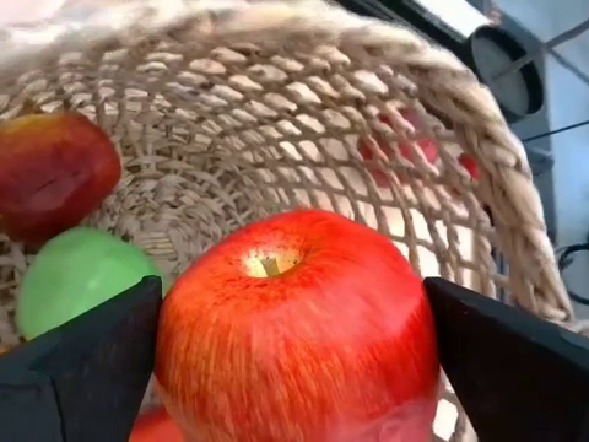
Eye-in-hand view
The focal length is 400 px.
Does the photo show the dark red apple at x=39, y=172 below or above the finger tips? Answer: above
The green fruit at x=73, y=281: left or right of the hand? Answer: left
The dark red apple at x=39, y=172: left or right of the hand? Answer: left
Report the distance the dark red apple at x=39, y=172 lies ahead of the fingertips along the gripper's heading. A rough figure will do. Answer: 0.13 m
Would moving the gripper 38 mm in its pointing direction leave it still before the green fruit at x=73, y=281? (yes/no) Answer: yes
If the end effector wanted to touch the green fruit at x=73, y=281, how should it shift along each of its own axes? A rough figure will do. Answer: 0.11 m left; 0.05 m down; 0.09 m forward
